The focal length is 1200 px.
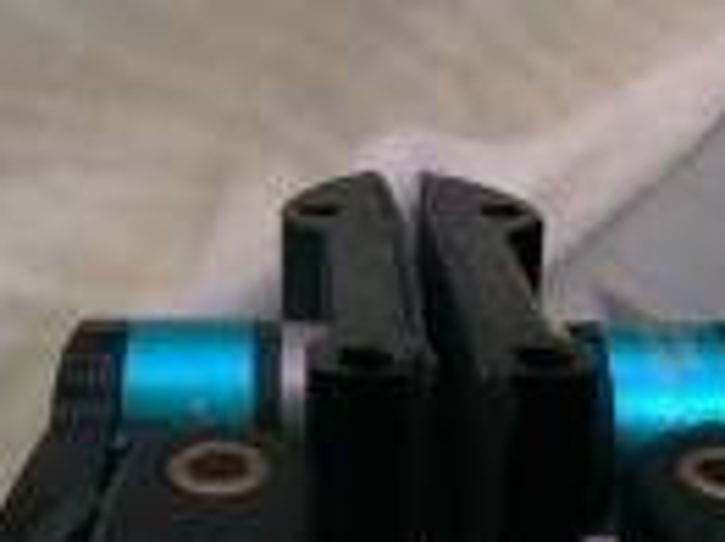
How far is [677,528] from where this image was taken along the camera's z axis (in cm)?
6.8

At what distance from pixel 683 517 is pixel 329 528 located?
0.02 meters

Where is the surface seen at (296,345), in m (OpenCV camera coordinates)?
(-0.005, 0.005, 0.086)

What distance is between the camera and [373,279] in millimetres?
90

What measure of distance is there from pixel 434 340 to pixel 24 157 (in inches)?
4.19

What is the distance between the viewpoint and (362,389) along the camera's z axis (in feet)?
0.26

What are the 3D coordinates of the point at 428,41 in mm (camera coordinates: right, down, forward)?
(10, -37, 190)

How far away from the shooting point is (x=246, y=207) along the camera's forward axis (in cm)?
18.5

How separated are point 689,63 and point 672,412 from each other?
0.12 m

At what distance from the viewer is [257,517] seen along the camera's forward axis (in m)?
0.07

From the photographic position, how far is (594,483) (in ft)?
0.27

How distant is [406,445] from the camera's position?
0.08 meters

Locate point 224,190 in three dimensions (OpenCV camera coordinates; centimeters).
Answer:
(-2.2, -1.3, 18.6)

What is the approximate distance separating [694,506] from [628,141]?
12.1cm

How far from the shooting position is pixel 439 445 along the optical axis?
0.09 metres

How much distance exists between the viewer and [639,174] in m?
0.18
